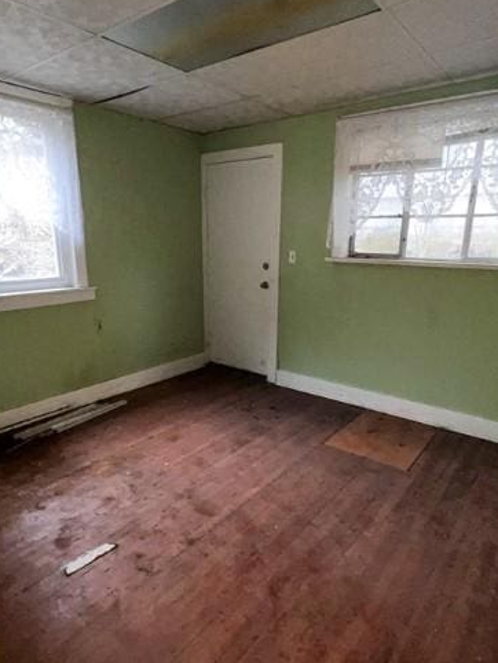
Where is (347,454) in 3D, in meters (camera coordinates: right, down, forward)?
(0.66, 0.83, 2.65)

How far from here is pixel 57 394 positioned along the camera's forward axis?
3217 mm

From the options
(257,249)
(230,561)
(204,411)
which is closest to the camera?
(230,561)

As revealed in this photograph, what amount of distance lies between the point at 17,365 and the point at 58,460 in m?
0.85

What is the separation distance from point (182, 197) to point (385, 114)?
6.34ft

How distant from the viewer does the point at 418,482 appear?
7.75ft

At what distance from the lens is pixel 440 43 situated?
7.19ft

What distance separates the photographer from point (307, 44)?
7.21 ft

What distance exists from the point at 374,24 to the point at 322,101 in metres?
1.14

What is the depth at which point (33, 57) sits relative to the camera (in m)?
2.34

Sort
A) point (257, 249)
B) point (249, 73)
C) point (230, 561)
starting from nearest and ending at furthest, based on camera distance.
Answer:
point (230, 561) → point (249, 73) → point (257, 249)

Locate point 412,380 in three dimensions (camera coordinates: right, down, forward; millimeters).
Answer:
(1279, 400, 3164)

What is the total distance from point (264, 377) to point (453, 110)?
259 cm

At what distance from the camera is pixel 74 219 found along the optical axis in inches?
125

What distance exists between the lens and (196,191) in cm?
417

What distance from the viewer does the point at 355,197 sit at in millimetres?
3224

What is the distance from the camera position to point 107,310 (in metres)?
3.52

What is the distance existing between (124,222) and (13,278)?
1036 millimetres

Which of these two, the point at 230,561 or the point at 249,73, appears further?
the point at 249,73

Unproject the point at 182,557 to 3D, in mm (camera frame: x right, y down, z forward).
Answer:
(-300, 1026, 1758)

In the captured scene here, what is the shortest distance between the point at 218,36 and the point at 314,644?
2.71 metres

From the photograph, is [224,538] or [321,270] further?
[321,270]

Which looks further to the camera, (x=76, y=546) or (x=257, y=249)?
(x=257, y=249)
